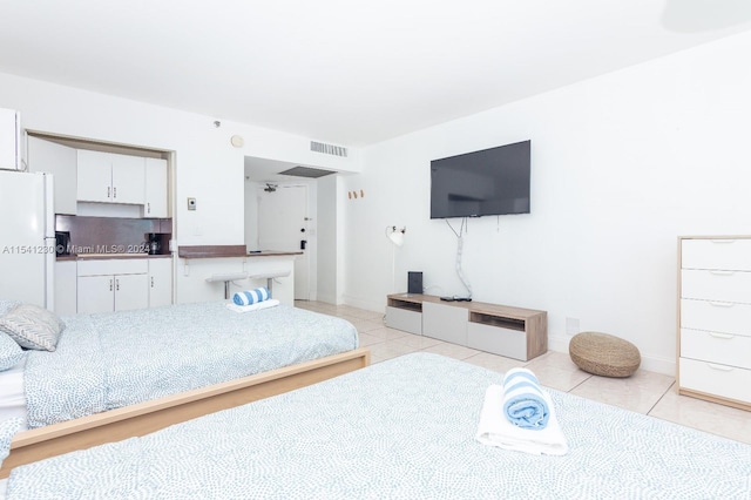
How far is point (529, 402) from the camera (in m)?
1.03
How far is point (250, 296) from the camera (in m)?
2.73
